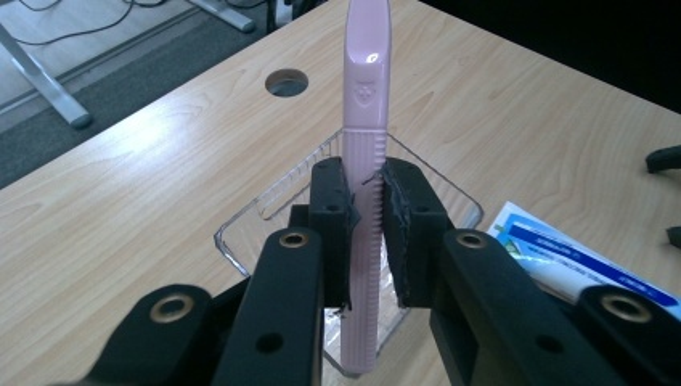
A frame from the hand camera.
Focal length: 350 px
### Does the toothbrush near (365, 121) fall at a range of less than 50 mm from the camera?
No.

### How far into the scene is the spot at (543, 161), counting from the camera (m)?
It's roughly 0.337 m from the lens.

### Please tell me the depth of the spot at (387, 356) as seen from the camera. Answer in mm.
241 mm.

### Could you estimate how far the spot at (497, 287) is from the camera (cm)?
That's 6.2 cm.

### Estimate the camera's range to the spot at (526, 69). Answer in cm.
Around 41.3 cm.

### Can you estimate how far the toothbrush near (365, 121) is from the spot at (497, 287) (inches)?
Around 2.0 in, point to point.

